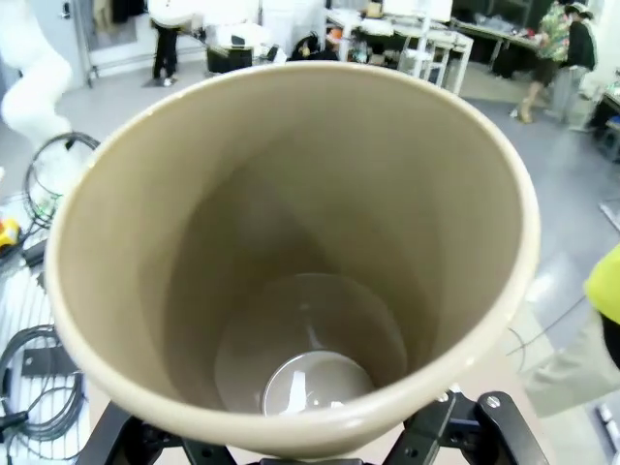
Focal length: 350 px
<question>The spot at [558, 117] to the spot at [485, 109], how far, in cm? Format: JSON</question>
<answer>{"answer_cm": 135.9}</answer>
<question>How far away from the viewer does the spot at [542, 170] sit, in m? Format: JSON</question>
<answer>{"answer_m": 2.448}</answer>
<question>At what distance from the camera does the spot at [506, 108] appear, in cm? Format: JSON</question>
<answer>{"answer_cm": 324.3}</answer>
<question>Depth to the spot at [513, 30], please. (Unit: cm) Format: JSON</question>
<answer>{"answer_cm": 343.3}</answer>
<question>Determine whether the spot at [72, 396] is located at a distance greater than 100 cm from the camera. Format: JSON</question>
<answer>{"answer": false}</answer>
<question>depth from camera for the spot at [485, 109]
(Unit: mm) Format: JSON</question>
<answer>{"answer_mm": 3098}</answer>
